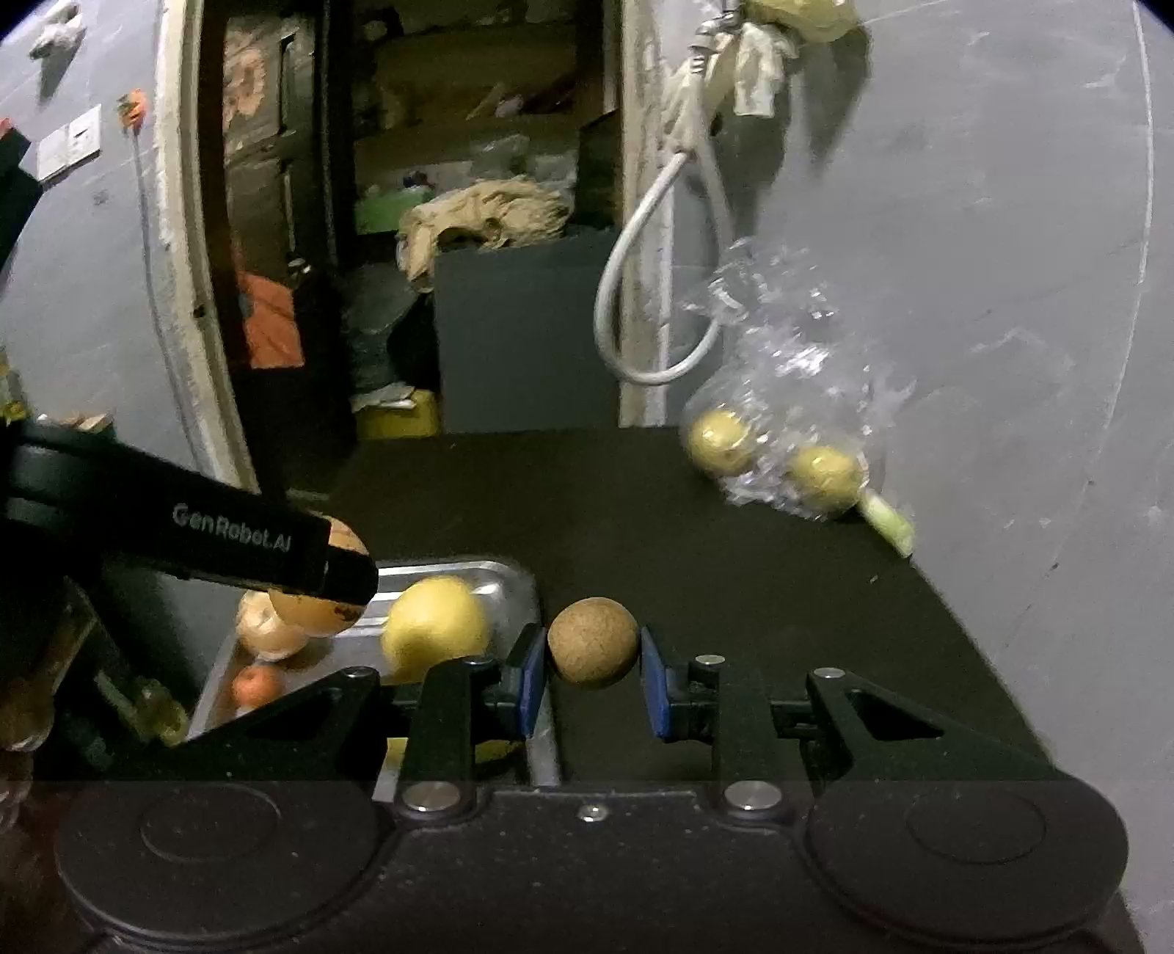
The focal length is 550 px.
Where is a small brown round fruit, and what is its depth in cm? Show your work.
Pixel: (593, 643)
Edges: (593, 597), (593, 687)
Size in pixels = 687 - 597 = 90 px
True size: about 2.4 cm
Distance from the camera = focal length * true size / size in pixels = 550 * 2.4 / 90 = 14.7 cm
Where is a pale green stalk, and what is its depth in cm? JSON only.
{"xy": [891, 521], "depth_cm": 39.7}
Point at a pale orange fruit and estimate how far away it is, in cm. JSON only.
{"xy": [268, 635], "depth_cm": 27.7}
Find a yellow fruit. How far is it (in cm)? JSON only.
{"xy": [436, 624], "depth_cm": 26.7}
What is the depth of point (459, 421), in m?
1.230
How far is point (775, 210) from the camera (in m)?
0.558
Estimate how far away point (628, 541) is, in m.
0.410
